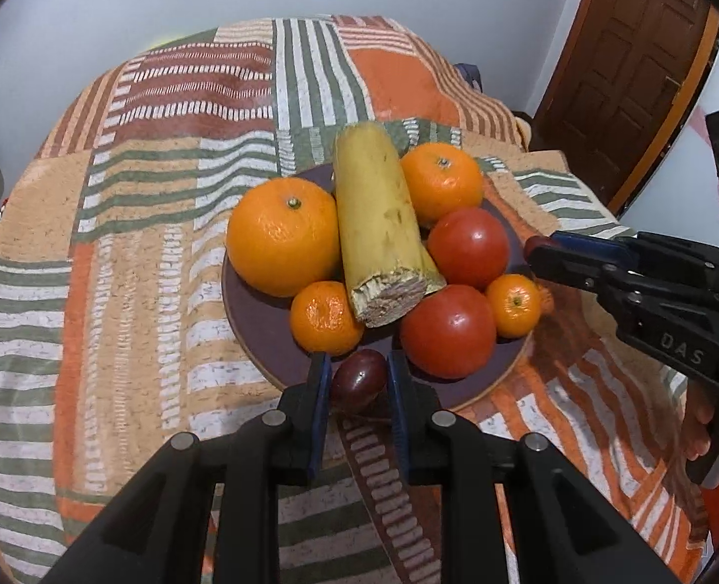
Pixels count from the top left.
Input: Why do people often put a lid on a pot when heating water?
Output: A lid keeps heat and steam in, so the water boils sooner.
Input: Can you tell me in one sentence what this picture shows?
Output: A black gripper holds a small dark red item at the edge of a dark plate of oranges, tomatoes and a thick yellow stalk, set on a patterned cloth, with another gripper at the right.
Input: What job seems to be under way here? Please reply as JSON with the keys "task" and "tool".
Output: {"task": "picking up or placing produce on a plate", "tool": "gripper"}
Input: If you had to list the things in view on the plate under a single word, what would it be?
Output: Produce
Input: How far is the dark red plum near (357, 381) from where the picture was taken? Measure in centimeters. Reply in plain English.
Output: In camera coordinates, the dark red plum near (357, 381) has a depth of 11.3 cm.
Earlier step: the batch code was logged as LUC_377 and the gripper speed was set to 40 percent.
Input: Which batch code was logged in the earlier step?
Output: The code was LUC_377.
